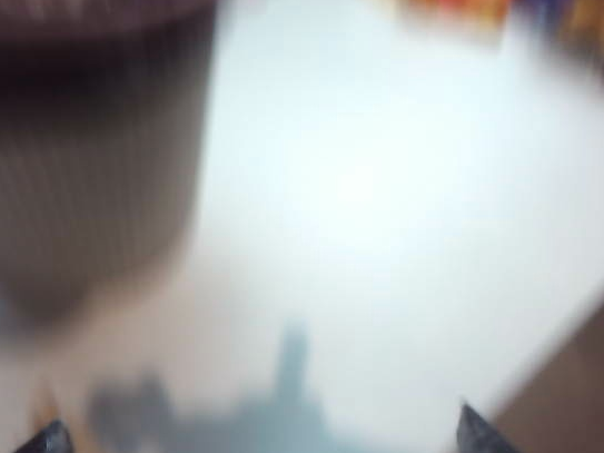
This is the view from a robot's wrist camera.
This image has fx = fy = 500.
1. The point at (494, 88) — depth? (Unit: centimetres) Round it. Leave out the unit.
71
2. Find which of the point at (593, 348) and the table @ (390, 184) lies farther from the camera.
point at (593, 348)
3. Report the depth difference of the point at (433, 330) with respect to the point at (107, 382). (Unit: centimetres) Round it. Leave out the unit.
8
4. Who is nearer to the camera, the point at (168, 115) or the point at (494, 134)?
point at (168, 115)
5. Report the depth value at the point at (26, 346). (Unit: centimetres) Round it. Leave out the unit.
39
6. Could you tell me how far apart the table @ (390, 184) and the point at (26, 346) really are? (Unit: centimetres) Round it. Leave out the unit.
38
